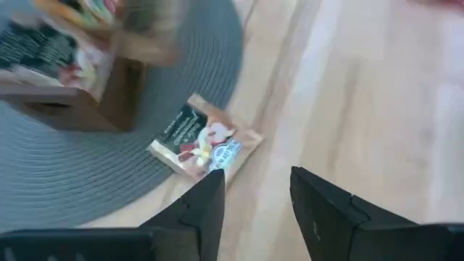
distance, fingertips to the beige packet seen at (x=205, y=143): 11.6 centimetres.
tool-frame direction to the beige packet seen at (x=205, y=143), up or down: Down.
